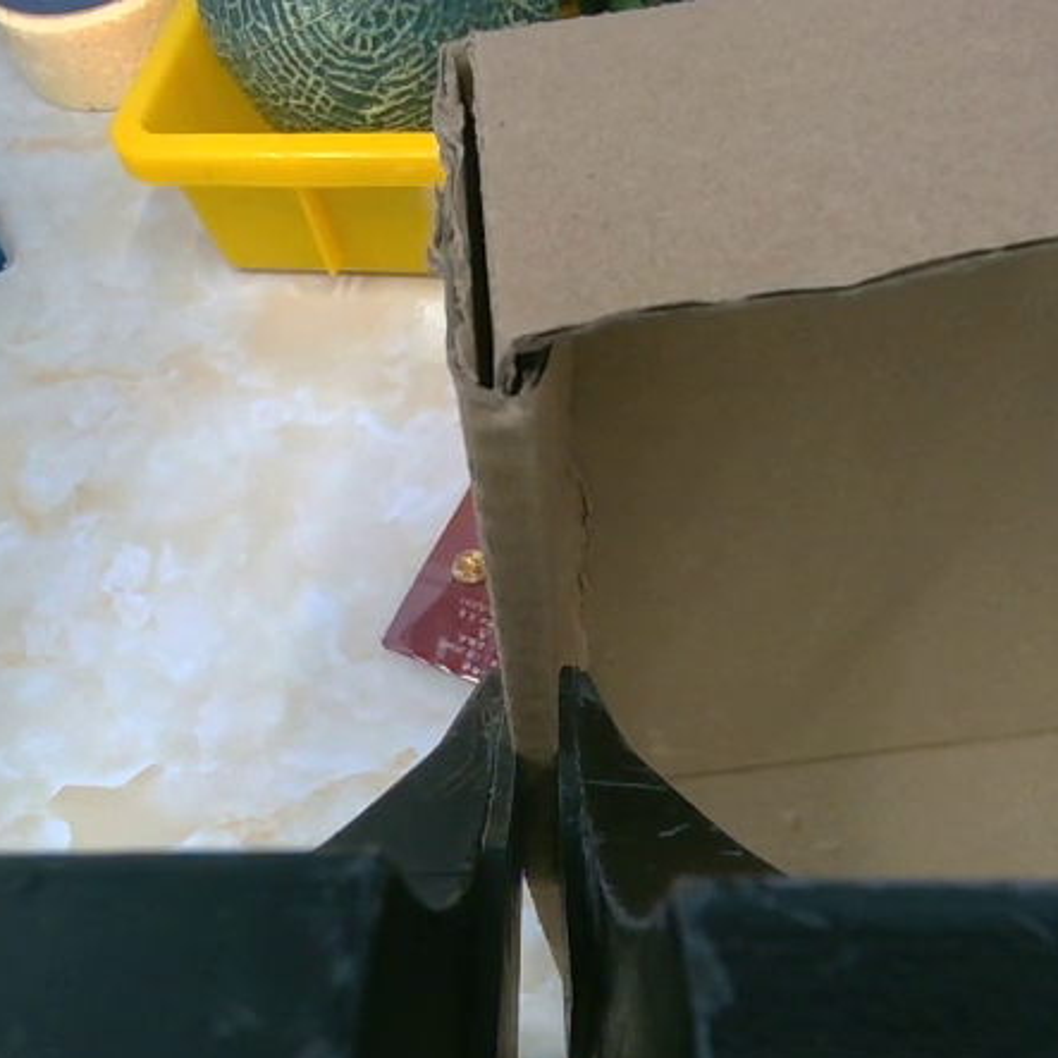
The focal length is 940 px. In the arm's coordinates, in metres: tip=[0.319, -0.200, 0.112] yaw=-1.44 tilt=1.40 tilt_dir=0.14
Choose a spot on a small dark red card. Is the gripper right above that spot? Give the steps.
Small dark red card: pixel (438, 607)
Spot straight below the gripper: (541, 694)
Offset right in the image ~ -0.036 m
Offset up in the image ~ 0.066 m
Image right, in the arm's axes = (cos(yaw), sin(yaw)) = (cos(-1.44), sin(-1.44)) = (0.130, -0.991)
Image up, in the arm's axes = (-sin(yaw), cos(yaw)) = (0.991, 0.130)
Move = offset right * image right + offset up * image up = -0.036 * (0.130, -0.991) + 0.066 * (0.991, 0.130) = (0.061, 0.044) m
New position = tip + move = (0.319, -0.200) + (0.061, 0.044) = (0.380, -0.156) m
Length of the move = sqrt(0.061**2 + 0.044**2) = 0.075 m
Lined up (within 0.02 m)? 0.075 >= 0.02, so no
